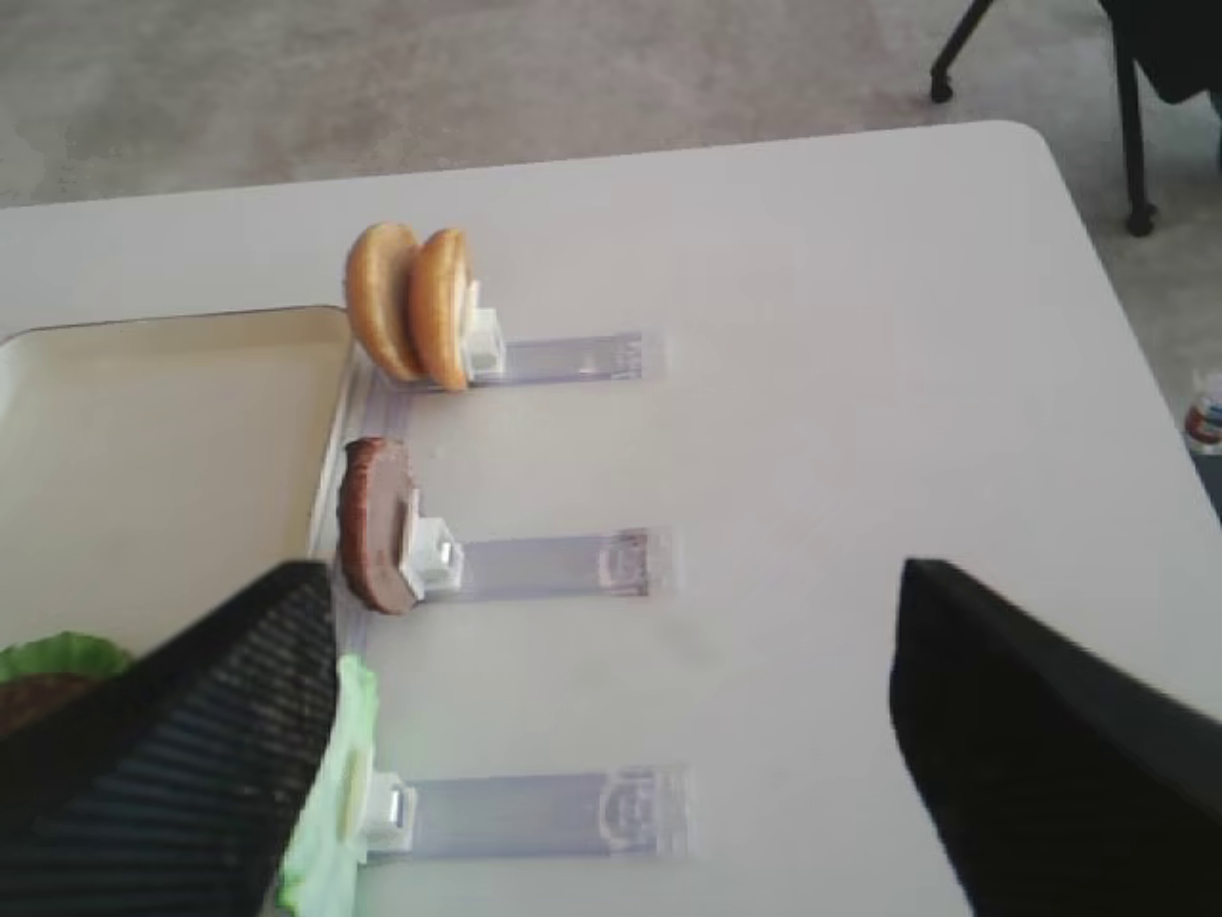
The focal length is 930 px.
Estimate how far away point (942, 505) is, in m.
0.49
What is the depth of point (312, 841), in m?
0.34
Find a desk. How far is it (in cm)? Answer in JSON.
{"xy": [860, 381], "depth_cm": 55.2}
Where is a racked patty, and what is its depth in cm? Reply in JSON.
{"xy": [377, 524], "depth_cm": 43.6}
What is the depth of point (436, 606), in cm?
49.3
